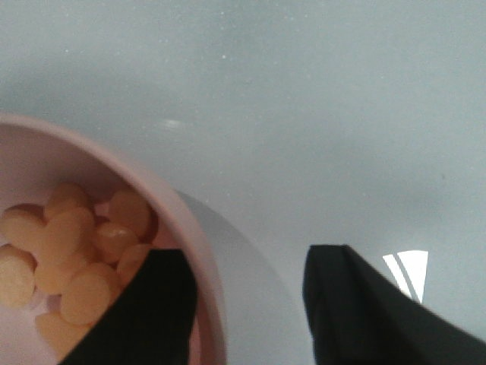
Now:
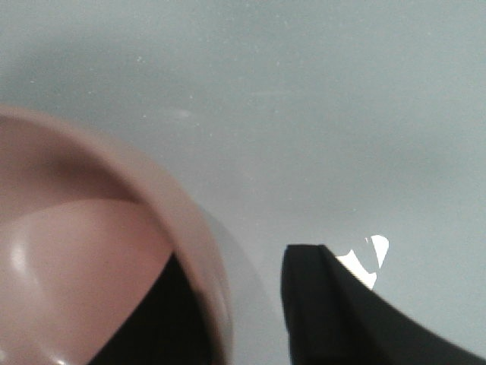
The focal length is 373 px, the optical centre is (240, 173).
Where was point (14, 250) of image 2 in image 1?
out of view
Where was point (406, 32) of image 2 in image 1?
out of view
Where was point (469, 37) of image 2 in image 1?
out of view
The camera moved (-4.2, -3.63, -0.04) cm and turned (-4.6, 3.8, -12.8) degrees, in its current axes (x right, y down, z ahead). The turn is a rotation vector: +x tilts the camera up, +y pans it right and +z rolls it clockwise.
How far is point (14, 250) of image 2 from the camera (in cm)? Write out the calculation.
Same point in image 1: out of view, so can't triangulate
Depth ≈ 15.5 cm
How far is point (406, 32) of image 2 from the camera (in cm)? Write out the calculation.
Same point in image 1: out of view, so can't triangulate
Depth ≈ 14.2 cm
